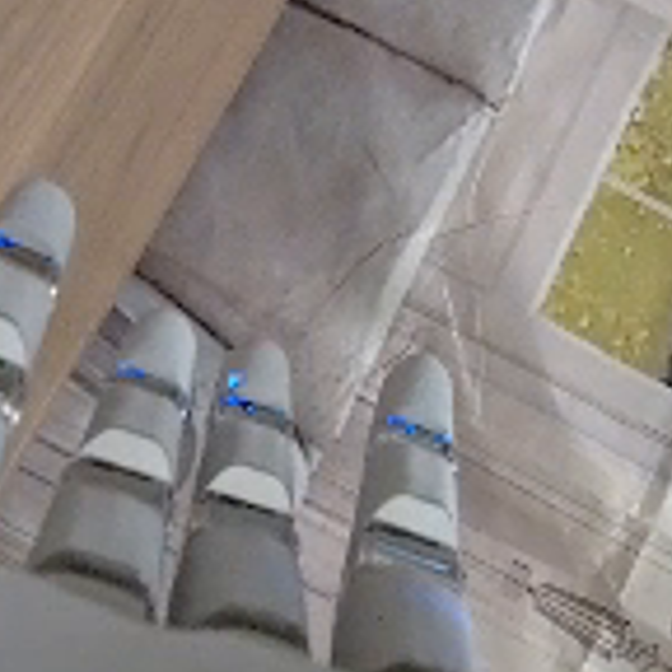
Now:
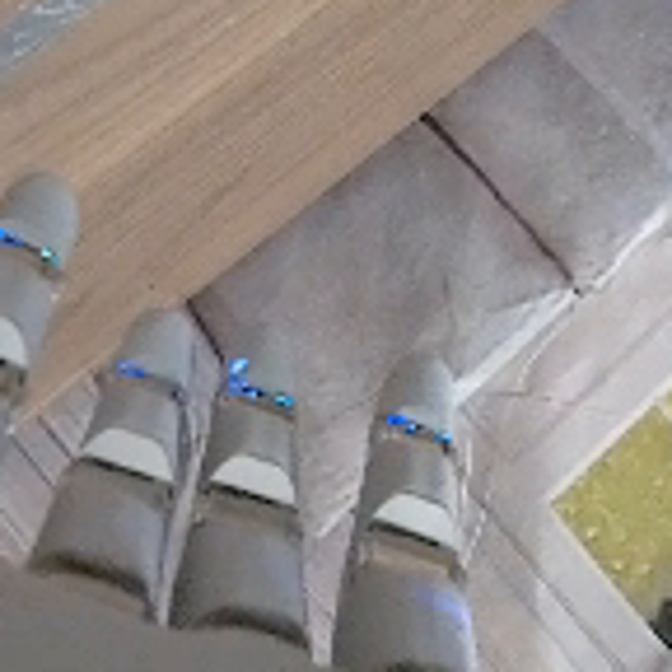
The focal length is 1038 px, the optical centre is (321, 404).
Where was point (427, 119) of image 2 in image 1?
[294, 0]
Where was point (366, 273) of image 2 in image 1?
[290, 171]
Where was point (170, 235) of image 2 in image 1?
[102, 208]
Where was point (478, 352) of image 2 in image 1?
[421, 204]
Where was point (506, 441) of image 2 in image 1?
[477, 273]
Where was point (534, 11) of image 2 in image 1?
out of view
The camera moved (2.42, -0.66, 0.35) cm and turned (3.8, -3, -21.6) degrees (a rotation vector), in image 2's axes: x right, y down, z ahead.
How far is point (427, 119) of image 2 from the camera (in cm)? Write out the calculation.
Match in image 1: (294, 0)
Lens distortion: small, but non-square pixels can throw off triangulation
Depth ≈ 55.7 cm
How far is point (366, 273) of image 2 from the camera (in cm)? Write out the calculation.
Match in image 1: (290, 171)
Lens distortion: small, but non-square pixels can throw off triangulation
Depth ≈ 54.2 cm
